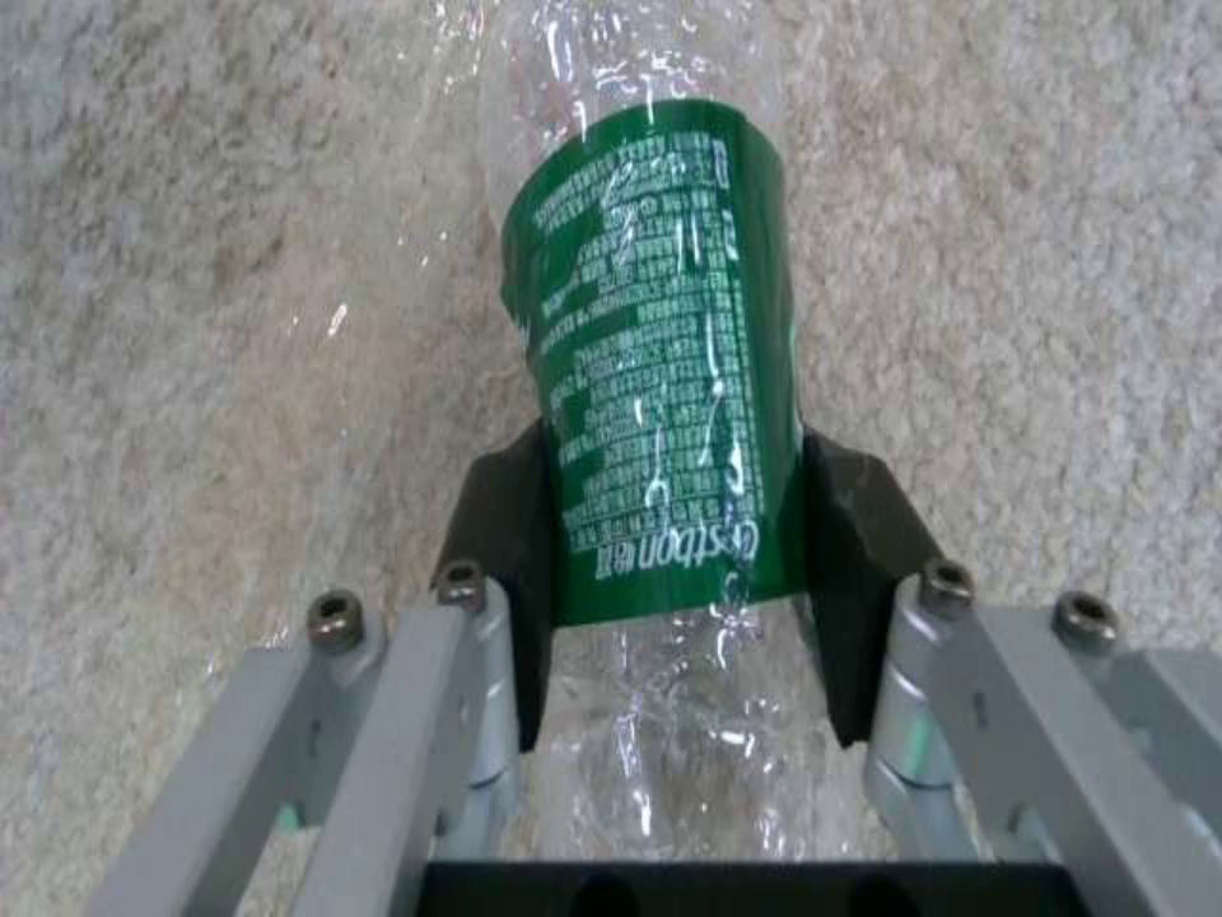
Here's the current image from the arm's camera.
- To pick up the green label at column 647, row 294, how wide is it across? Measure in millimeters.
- 48 millimeters
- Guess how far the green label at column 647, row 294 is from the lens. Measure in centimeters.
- 10.5 centimeters
